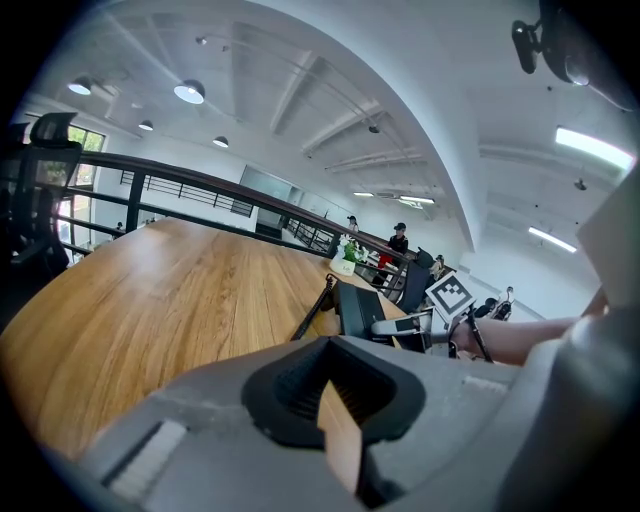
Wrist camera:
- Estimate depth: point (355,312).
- 0.284 meters
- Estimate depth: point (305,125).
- 3.518 meters
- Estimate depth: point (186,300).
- 0.217 meters
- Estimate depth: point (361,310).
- 0.295 meters
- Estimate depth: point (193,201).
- 4.073 meters
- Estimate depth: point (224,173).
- 4.358 meters
